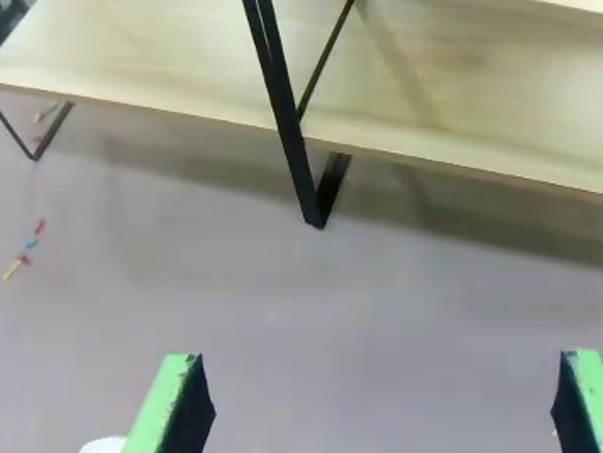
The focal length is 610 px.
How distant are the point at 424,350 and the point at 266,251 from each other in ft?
0.65

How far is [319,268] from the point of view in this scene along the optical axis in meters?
0.64

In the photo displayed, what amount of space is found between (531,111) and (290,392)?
348 millimetres

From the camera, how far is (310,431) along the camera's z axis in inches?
22.06

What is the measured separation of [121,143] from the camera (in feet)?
2.53

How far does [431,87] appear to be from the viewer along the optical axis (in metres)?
0.53

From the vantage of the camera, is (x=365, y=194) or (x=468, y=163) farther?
(x=365, y=194)

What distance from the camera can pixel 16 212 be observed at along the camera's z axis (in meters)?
0.74

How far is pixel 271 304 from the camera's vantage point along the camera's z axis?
24.83 inches

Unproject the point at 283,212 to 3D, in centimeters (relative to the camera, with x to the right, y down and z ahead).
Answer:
(-2.0, -1.5, 68.2)

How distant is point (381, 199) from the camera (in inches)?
26.39

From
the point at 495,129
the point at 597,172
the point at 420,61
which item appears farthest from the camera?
the point at 420,61

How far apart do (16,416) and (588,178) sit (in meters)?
0.63

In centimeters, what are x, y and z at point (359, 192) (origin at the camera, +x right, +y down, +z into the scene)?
(6.5, -3.8, 67.8)

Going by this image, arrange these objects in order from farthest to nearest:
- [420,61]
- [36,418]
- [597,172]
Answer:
[36,418] → [420,61] → [597,172]

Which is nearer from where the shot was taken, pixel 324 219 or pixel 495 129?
pixel 495 129

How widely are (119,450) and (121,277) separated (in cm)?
58.5

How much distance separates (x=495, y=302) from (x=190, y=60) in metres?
0.39

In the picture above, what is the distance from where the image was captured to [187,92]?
0.58m

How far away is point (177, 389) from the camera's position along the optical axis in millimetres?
129

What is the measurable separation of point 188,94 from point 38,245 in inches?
11.78

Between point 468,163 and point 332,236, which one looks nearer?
point 468,163

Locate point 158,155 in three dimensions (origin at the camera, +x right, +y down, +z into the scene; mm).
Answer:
(-180, -87, 749)
